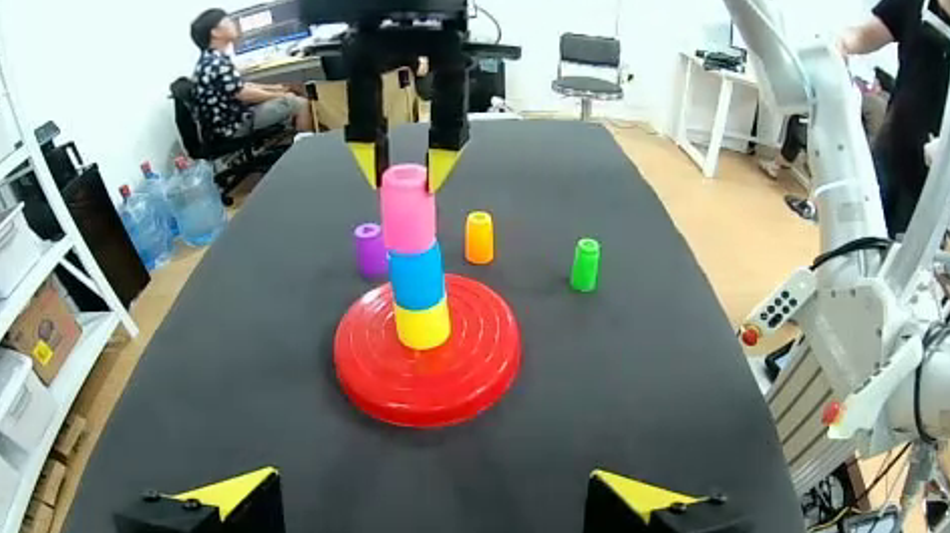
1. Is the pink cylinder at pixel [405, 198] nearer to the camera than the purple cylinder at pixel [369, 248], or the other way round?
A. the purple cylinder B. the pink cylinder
B
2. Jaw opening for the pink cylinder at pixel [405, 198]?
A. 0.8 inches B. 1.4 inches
B
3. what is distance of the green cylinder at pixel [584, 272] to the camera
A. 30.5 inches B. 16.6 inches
B
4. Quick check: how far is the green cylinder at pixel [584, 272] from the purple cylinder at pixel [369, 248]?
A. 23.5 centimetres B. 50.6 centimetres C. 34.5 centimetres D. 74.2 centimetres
A
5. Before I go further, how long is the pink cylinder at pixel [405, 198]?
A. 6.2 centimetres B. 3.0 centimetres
A
